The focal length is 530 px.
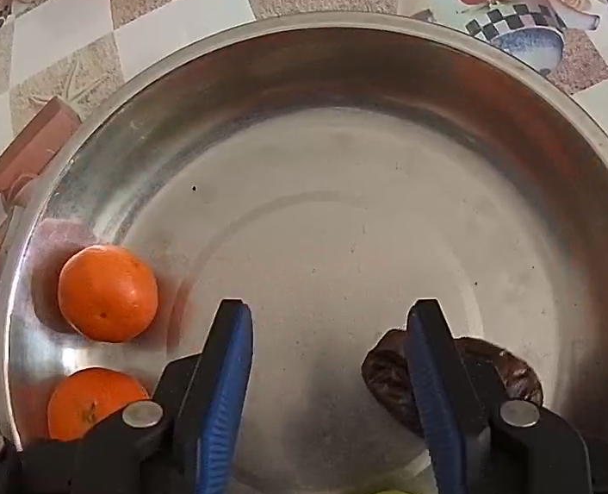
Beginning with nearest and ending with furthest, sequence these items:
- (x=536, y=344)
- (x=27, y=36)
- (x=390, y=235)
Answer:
(x=536, y=344)
(x=390, y=235)
(x=27, y=36)

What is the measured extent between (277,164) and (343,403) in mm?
92

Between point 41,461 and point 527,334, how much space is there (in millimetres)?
151

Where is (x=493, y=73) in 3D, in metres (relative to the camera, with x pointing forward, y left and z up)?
(0.165, -0.065, 0.058)

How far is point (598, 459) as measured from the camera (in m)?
0.073

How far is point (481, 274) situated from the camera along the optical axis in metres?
0.177

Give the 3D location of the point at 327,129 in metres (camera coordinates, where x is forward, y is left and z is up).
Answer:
(0.199, -0.009, 0.045)

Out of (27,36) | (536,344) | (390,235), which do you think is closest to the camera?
(536,344)

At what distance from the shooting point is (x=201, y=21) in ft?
0.718

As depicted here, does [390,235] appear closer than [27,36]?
Yes

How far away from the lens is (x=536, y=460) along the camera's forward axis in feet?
0.220

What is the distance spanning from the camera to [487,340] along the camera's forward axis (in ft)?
0.562

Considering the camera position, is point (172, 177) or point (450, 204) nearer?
point (450, 204)

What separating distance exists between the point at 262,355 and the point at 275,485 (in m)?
0.047

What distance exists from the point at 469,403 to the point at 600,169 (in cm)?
10.6

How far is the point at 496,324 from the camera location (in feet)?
0.563

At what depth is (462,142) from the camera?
0.606ft

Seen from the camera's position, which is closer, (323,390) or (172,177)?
(323,390)

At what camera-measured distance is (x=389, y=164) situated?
19.3 centimetres

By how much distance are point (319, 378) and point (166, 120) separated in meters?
0.111

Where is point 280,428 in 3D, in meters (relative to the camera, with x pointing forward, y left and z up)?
(0.177, 0.008, -0.063)

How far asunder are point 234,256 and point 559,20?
0.552ft

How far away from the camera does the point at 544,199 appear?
170 mm
